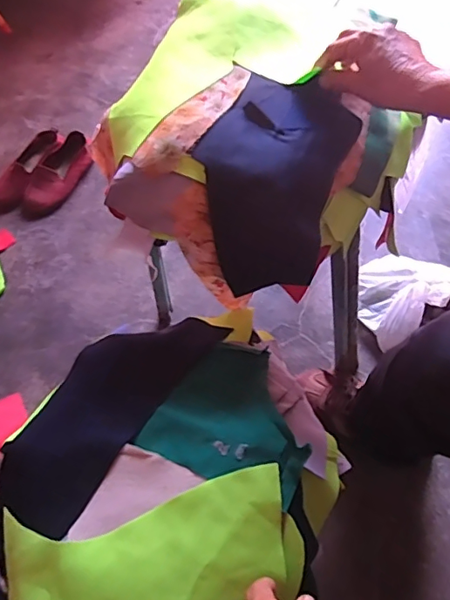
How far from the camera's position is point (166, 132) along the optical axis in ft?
1.677

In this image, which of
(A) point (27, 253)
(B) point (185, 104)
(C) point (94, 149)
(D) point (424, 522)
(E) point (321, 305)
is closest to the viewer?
(B) point (185, 104)

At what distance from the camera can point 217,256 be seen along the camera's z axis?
53.5 centimetres

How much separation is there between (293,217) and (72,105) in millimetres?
966

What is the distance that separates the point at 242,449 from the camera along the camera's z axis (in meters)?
0.481

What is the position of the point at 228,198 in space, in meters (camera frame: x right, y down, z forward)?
(0.004, -0.102, 0.507)

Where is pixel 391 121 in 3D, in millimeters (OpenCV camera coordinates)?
(178, -192, 543)

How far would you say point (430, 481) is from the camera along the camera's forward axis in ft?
2.457

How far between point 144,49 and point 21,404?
1.008m

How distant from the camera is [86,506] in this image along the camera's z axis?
47.2 centimetres

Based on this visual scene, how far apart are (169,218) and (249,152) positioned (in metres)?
0.103

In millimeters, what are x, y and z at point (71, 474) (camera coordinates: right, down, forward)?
(-147, 166, 492)

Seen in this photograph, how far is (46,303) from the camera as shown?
0.967m

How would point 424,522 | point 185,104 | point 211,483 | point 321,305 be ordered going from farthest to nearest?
point 321,305, point 424,522, point 185,104, point 211,483

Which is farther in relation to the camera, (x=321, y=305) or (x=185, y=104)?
(x=321, y=305)

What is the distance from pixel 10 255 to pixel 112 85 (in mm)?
556

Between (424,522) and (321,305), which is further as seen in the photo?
(321,305)

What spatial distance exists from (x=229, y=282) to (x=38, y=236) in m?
0.651

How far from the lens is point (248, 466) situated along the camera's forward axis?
18.85 inches

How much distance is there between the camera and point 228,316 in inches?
23.62

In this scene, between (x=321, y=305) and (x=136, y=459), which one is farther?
(x=321, y=305)

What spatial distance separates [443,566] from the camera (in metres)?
0.695

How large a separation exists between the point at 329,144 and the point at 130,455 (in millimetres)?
359
